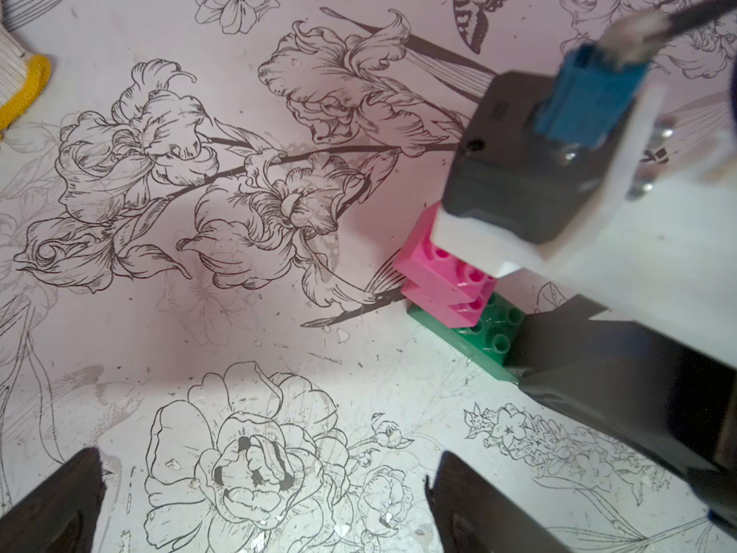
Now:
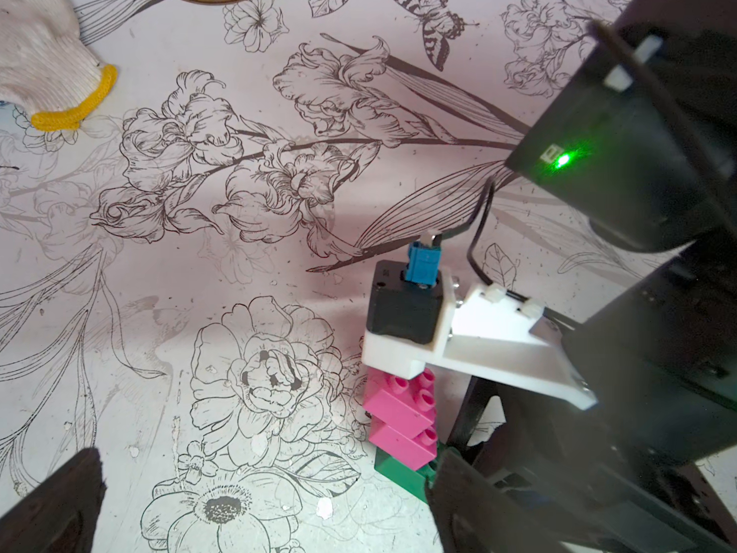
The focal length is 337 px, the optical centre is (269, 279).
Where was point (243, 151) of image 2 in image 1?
[218, 166]
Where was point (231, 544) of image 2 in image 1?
out of view
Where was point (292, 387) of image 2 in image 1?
[282, 486]
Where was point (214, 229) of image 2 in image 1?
[179, 272]
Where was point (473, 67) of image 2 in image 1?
[520, 47]
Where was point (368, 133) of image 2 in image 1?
[382, 137]
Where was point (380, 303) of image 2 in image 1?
moved
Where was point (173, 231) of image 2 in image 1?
[124, 276]
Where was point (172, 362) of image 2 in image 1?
[121, 456]
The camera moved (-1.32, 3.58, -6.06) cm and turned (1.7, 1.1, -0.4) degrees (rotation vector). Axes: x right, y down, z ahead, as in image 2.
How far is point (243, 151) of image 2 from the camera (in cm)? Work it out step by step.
Same point in image 1: (218, 166)
Lens distortion: small, but non-square pixels can throw off triangulation
Depth by eye ~ 26.1 cm
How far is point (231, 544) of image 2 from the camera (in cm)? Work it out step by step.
Same point in image 1: out of view, so can't triangulate
Depth by eye ~ 20.9 cm
